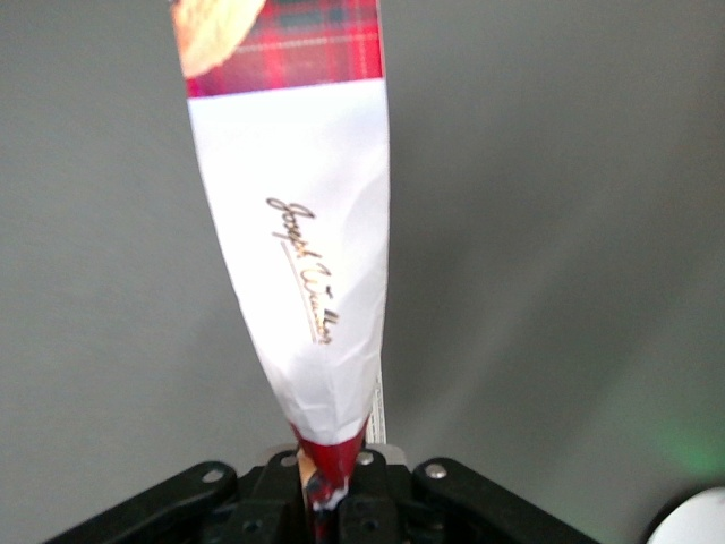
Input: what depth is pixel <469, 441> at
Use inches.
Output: About 15.5in.
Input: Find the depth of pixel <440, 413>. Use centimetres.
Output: About 37.9cm.
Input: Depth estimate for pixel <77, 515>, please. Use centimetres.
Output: About 31.7cm.
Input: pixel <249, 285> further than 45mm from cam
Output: Yes.
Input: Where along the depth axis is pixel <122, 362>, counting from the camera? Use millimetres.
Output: About 307mm.
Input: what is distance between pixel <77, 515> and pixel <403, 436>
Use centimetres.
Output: About 25.1cm.
